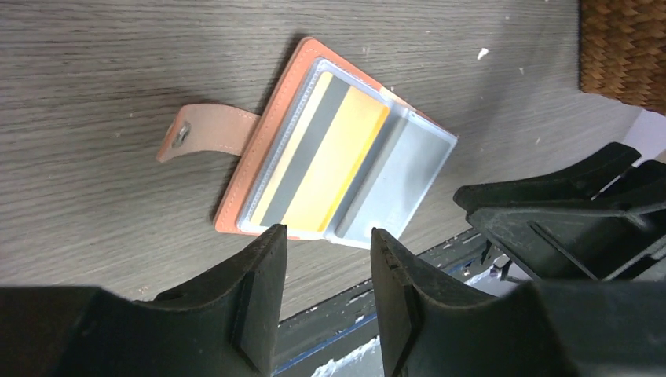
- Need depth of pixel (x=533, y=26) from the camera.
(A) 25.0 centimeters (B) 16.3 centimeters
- (A)
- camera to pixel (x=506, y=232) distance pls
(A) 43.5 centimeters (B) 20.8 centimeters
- (B)
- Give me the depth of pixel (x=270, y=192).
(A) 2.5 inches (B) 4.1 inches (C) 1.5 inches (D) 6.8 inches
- (D)
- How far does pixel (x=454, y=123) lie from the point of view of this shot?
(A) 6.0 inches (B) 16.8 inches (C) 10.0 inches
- (C)
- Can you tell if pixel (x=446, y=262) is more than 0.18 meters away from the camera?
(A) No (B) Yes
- (B)
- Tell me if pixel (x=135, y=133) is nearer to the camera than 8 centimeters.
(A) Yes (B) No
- (B)
